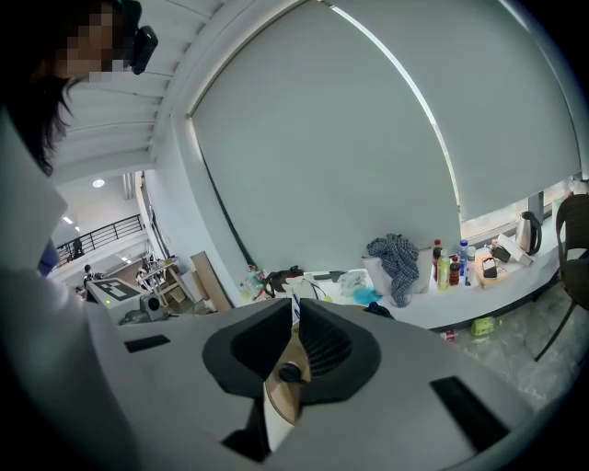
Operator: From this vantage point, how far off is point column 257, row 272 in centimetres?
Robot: The camera is 136.4 centimetres from point column 257, row 272.
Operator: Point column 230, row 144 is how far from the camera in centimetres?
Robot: I'd say 100.8 centimetres.
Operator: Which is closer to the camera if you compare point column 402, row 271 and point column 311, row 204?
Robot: That would be point column 402, row 271.
